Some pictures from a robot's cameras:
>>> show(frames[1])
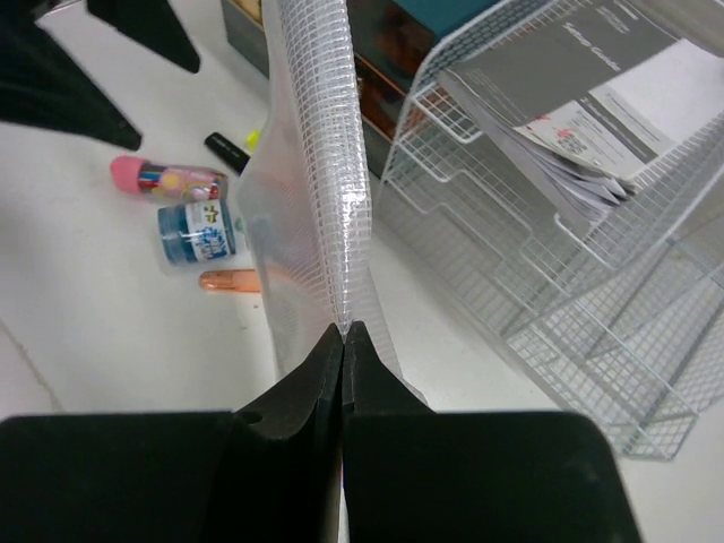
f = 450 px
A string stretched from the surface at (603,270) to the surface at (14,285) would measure 57.5 cm.
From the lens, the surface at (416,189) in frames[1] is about 50.3 cm away.
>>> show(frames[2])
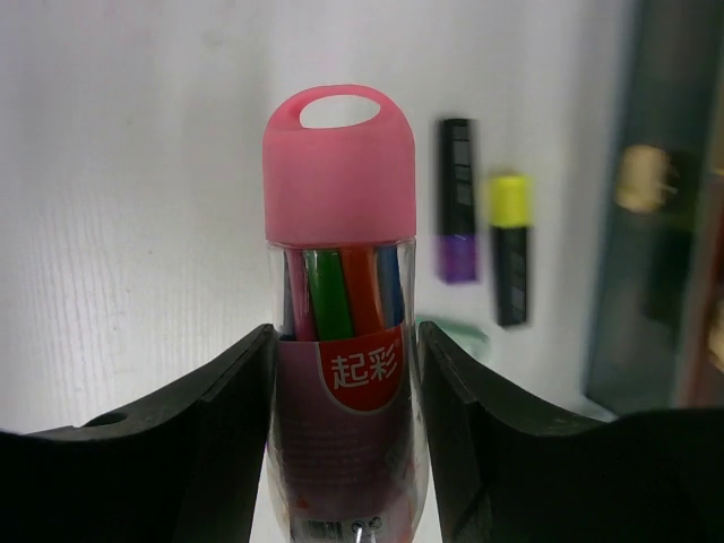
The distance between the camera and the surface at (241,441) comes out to 9.7 cm.
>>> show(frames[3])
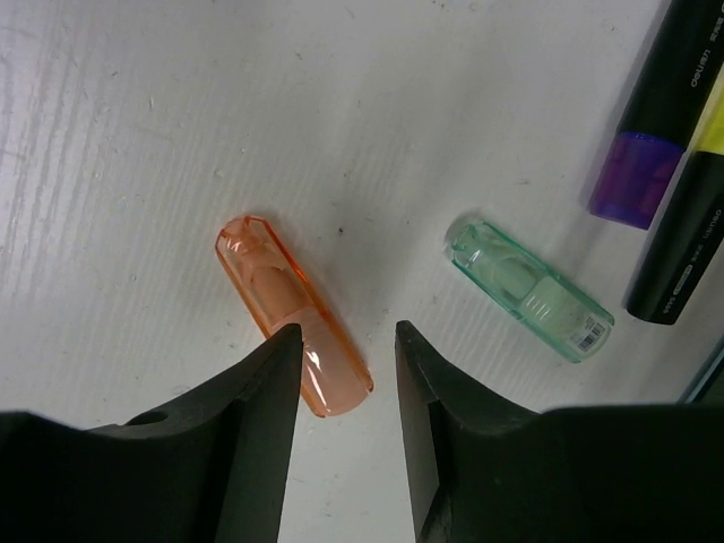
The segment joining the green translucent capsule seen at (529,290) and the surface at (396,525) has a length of 13.5 cm.
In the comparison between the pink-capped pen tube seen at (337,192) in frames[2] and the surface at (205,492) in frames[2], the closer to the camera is the surface at (205,492) in frames[2].
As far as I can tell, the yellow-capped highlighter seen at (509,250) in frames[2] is 29.8 cm from the camera.
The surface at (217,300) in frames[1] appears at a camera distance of 49.6 cm.
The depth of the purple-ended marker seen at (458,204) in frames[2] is 28.2 cm.
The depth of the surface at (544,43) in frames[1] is 41.4 cm.
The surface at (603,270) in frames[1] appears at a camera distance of 34.8 cm.
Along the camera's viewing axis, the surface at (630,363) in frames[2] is 30.3 cm out.
